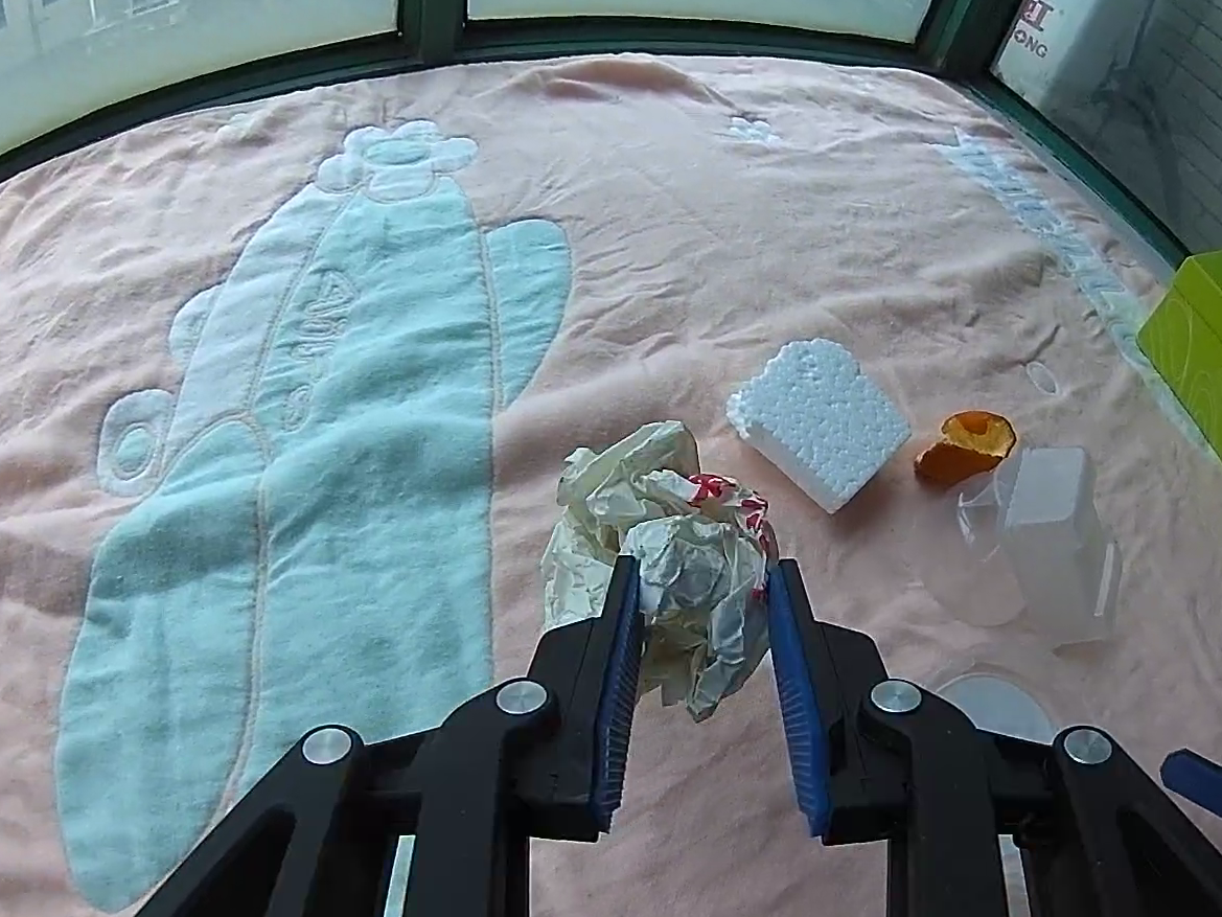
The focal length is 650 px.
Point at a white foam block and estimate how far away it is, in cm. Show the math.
Position in the image: (814, 415)
Endpoints: (766, 365), (874, 473)
Span in the image = sqrt((874 - 766)^2 + (473 - 365)^2) = 153 px
True span: about 6.0 cm
Depth = focal length * true span / span in the image = 650 * 6.0 / 153 = 25.5 cm
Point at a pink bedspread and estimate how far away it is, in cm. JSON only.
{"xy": [739, 207], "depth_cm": 37.5}
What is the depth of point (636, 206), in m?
0.351
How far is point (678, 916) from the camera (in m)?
0.151
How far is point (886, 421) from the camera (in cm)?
26.0
